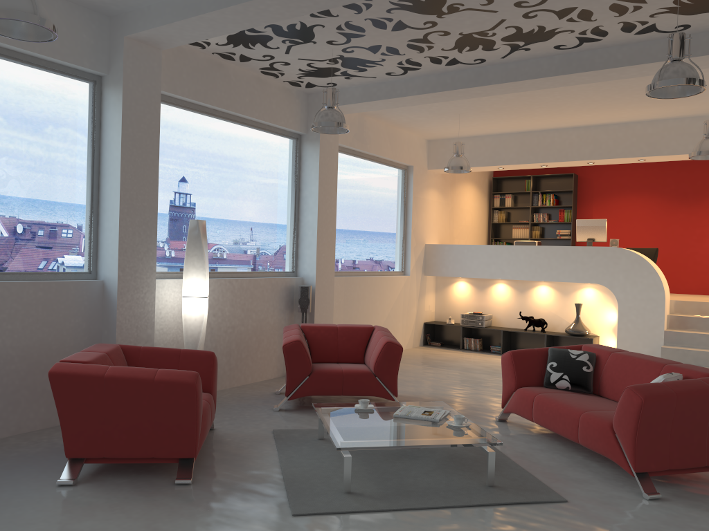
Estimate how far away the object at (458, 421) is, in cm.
437.1
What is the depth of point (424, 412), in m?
4.60
